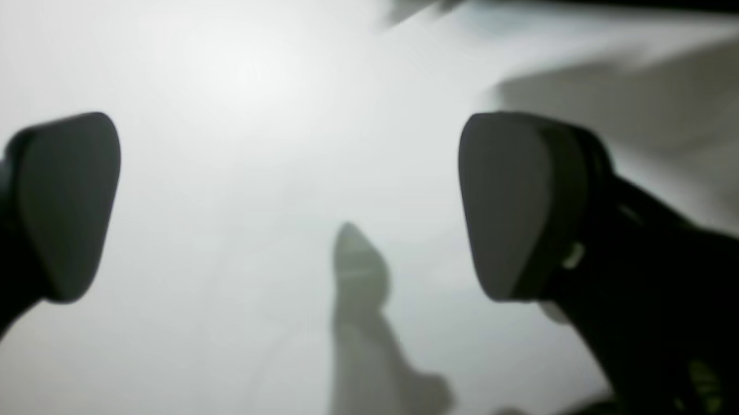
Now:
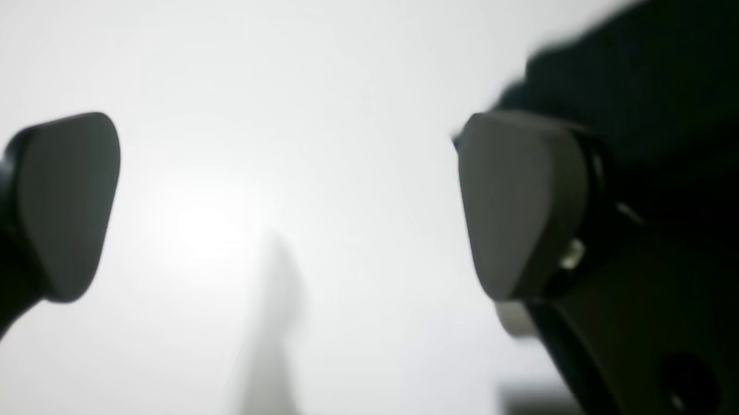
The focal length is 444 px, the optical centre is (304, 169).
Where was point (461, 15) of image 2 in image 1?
out of view
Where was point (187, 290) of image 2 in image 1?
out of view
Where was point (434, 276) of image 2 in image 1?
out of view
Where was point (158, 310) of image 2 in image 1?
out of view
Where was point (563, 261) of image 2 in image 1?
on the gripper
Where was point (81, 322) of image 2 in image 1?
out of view
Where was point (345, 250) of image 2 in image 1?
out of view
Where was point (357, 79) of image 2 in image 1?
out of view
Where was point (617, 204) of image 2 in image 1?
on the gripper
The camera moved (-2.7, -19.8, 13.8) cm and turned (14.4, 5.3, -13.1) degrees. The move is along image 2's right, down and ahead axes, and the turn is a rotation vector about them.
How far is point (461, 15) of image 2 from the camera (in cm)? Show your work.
In image 1: out of view, so can't triangulate
Estimated depth: about 21.5 cm
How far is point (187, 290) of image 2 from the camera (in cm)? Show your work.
In image 1: out of view, so can't triangulate
Estimated depth: about 22.2 cm
